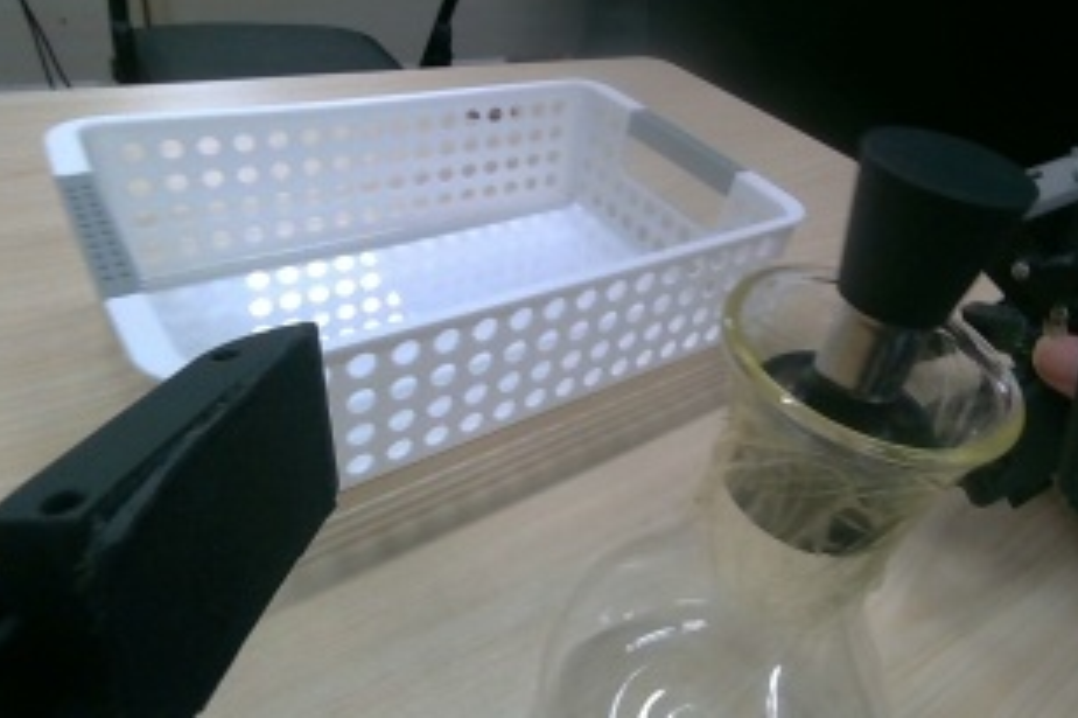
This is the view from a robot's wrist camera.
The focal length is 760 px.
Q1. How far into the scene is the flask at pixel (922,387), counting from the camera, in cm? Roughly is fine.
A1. 13 centimeters

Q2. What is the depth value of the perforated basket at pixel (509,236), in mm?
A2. 419 millimeters

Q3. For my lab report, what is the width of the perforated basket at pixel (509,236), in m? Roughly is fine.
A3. 0.25 meters

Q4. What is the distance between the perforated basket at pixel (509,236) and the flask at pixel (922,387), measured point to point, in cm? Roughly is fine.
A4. 31 centimeters

